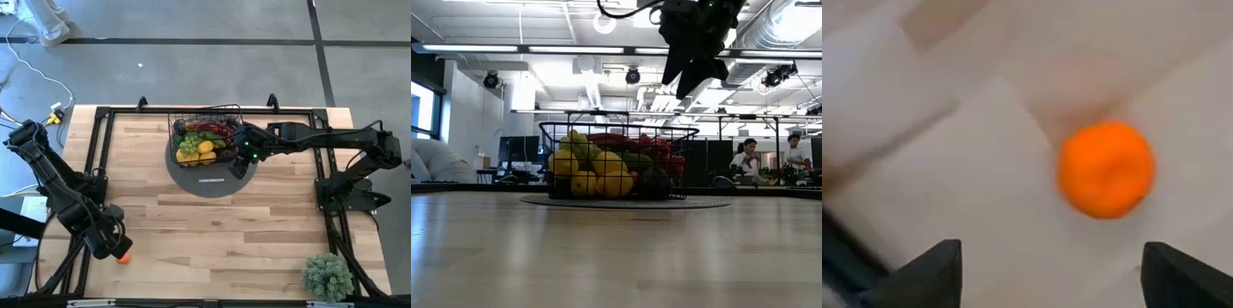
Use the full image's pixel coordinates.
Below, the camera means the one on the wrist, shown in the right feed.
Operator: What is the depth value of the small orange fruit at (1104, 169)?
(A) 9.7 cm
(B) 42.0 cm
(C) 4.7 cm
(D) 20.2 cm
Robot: D
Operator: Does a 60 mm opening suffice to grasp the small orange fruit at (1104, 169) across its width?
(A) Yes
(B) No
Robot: A
